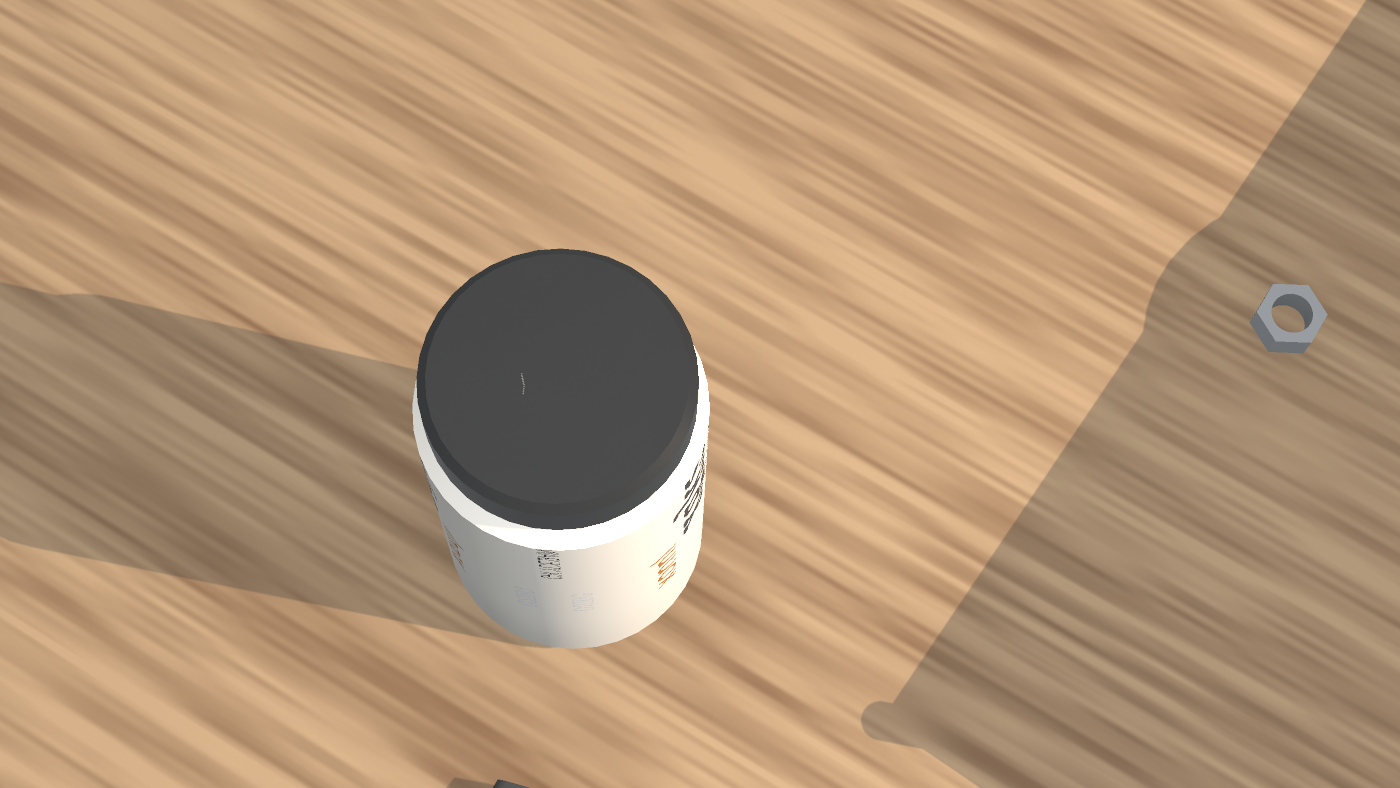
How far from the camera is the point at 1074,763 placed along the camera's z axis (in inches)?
23.70

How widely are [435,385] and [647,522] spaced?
0.177 feet

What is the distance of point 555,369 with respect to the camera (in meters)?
0.505

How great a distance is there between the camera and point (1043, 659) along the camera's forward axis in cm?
61.0

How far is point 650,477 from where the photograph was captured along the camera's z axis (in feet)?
1.638

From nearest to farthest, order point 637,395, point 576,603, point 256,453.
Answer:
point 637,395 → point 576,603 → point 256,453

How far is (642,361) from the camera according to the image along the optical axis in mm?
506

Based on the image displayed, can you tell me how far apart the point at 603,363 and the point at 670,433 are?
2.1 centimetres

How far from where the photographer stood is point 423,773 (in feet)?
1.964

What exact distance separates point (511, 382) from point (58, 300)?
18.7 cm

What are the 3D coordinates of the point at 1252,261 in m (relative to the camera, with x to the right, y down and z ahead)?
(0.147, -0.035, 0.645)

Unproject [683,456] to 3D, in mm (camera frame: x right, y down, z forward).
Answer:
(-4, 13, 517)

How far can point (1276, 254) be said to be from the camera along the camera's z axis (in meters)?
0.646

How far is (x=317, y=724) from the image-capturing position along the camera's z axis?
0.602m

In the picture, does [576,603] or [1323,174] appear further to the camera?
[1323,174]

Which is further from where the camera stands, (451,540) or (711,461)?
(711,461)

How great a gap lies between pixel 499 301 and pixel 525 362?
0.58 inches
